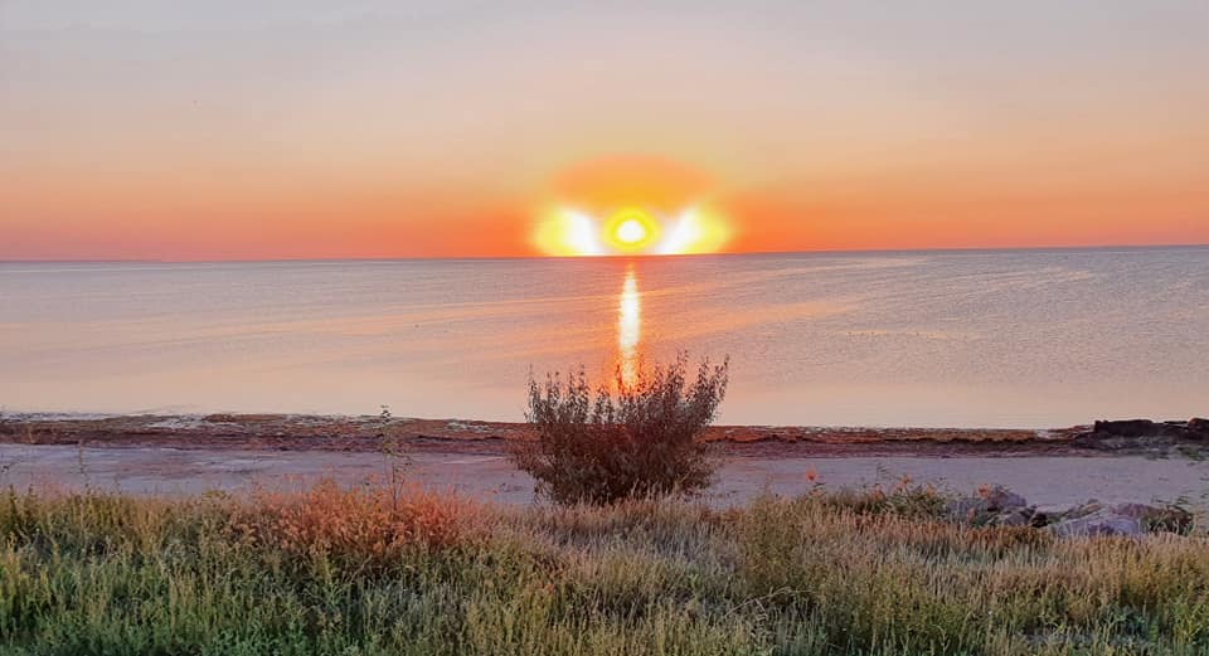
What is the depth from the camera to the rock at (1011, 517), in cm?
901.6
